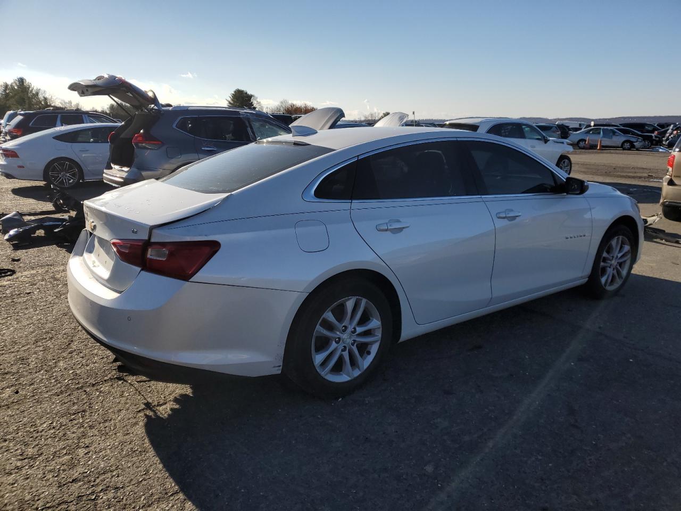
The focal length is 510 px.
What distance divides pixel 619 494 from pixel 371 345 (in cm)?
150

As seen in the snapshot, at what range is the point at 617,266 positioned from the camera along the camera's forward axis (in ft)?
16.4

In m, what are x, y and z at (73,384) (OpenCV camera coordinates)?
(-1.69, 0.82, 3.26)

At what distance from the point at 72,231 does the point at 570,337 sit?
6057mm

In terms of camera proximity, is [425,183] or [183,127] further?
[183,127]

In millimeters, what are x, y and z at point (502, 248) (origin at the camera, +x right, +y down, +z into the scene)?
(1200, -53, 3809)

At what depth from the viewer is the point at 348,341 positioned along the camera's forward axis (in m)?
3.13

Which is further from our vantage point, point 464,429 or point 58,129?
point 58,129

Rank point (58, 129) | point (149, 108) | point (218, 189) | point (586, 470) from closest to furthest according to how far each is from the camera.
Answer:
point (586, 470) < point (218, 189) < point (149, 108) < point (58, 129)

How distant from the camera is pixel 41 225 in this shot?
22.6 ft

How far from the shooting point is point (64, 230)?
671cm

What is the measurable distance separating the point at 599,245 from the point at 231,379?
365cm

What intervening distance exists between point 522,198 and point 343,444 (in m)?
2.43

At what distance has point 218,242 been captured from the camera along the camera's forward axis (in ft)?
8.61

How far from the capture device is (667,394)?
3.25m

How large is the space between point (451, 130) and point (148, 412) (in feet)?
9.43

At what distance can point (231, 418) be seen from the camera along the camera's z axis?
2.96m

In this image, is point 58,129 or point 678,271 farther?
point 58,129

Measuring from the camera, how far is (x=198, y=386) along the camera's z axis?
3.30 metres

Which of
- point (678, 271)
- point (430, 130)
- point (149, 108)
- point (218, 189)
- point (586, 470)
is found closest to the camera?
point (586, 470)

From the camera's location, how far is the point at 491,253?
3736mm

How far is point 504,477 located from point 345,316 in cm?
120

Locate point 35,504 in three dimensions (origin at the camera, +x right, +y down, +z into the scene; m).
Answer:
(-1.35, 1.10, 2.27)
